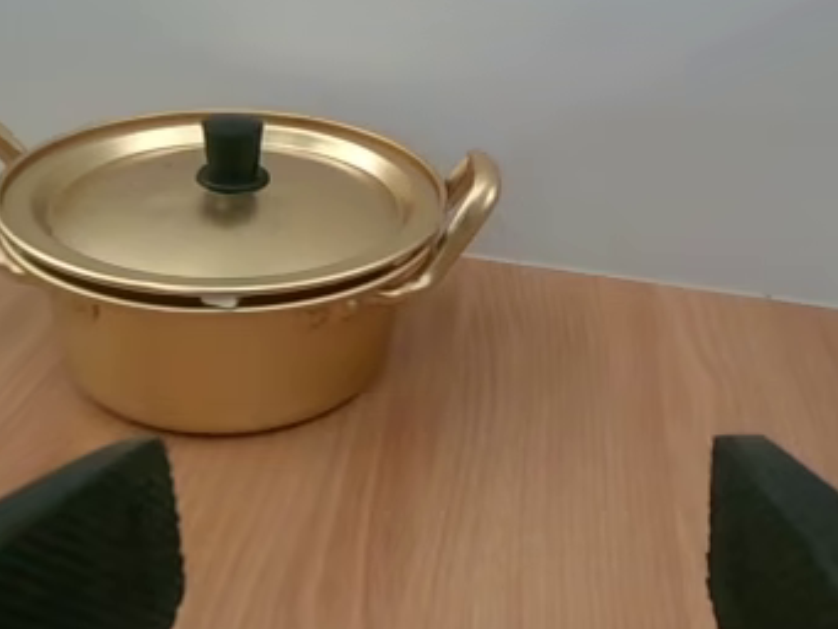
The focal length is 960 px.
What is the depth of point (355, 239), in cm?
36.1
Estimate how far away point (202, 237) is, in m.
0.345
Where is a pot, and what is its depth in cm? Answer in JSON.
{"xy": [224, 261], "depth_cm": 33.3}
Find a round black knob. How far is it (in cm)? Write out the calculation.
Pixel: (229, 170)
Endpoints: (233, 116), (233, 192)
Size in the image = 192 - 116 = 76 px
Actual size ≈ 3.0 cm
Distance = focal length * actual size / size in the image = 960 * 3.0 / 76 = 37.9 cm
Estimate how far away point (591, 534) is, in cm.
33.8
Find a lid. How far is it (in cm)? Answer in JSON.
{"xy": [180, 202], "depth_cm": 36.7}
